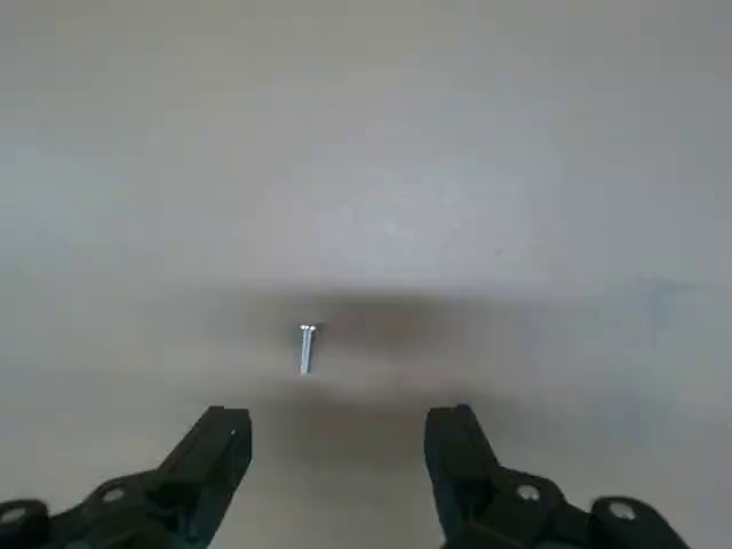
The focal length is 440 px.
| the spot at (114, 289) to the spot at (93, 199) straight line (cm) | 5.2 |
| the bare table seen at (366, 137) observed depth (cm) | 23.5 |
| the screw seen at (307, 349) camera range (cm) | 24.1 |
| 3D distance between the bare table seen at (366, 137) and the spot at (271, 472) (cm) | 19.1 |
